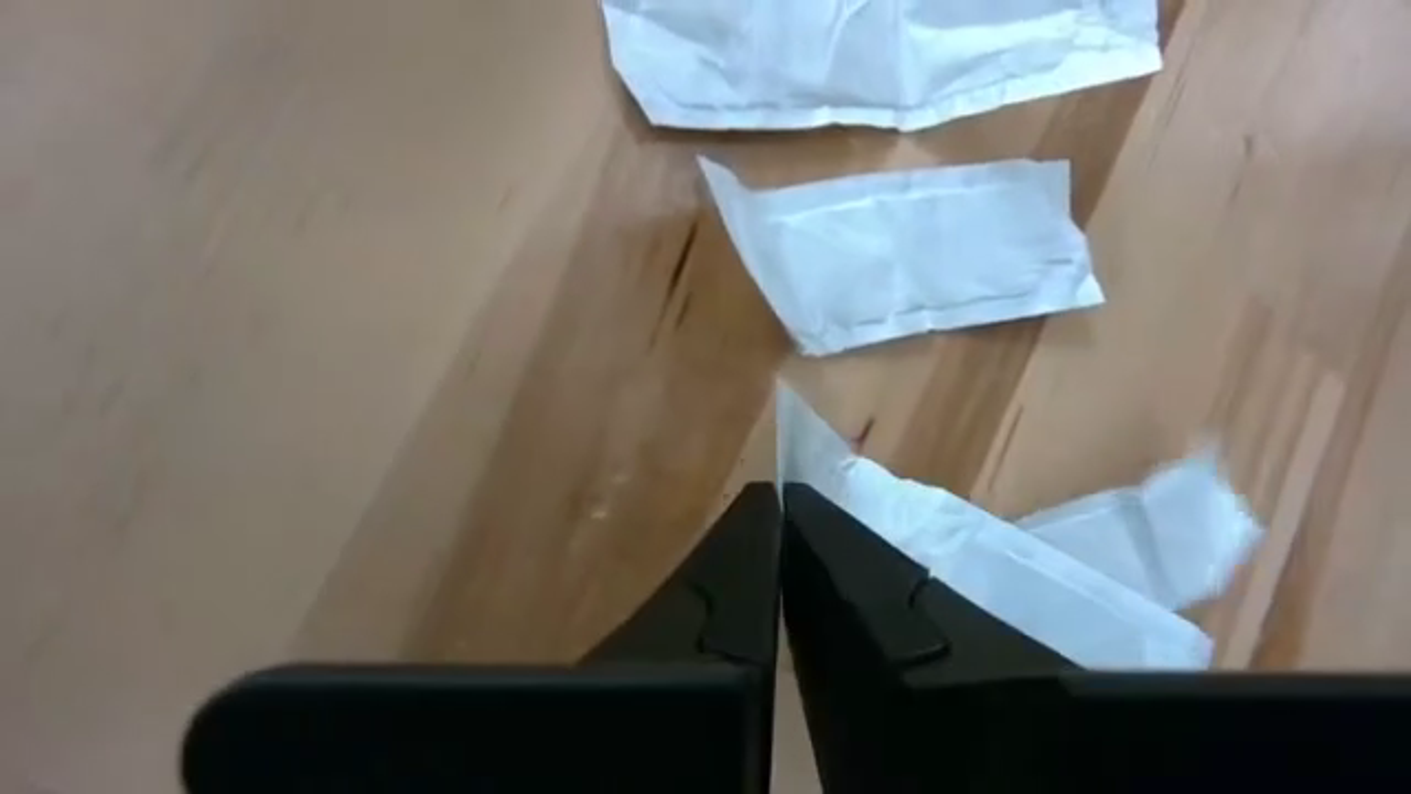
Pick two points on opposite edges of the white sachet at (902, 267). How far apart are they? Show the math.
Real span ≈ 2.7 cm
Endpoints: (902, 336), (903, 173)
Span in pixels = √((903 − 902)² + (336 − 173)²) = 163 px
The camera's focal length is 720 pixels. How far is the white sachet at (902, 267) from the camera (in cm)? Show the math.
Distance = focal length × real span ÷ span in pixels = 720 × 2.7 ÷ 163 = 11.9 cm
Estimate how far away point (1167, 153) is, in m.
0.145
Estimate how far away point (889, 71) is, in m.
0.115
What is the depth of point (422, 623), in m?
0.094
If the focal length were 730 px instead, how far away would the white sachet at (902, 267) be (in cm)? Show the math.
Distance = focal length × real span ÷ span in pixels = 730 × 2.7 ÷ 163 = 12.1 cm
